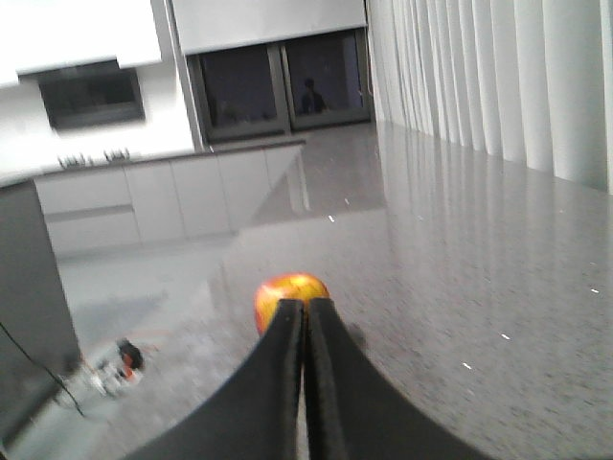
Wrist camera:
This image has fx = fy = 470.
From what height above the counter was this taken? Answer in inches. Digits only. 8.4
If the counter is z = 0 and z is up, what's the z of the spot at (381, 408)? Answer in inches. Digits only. 6.6
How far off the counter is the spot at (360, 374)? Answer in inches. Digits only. 6.6
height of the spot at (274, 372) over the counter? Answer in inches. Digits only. 6.7
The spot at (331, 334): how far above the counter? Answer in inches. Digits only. 6.6
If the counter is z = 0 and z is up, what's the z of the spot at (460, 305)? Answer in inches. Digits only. 0.0
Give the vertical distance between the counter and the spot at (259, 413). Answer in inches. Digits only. 6.7
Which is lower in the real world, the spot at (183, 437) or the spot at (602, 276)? spot at (602, 276)
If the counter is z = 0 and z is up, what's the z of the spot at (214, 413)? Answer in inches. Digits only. 6.7
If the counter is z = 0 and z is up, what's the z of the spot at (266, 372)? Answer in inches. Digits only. 6.7
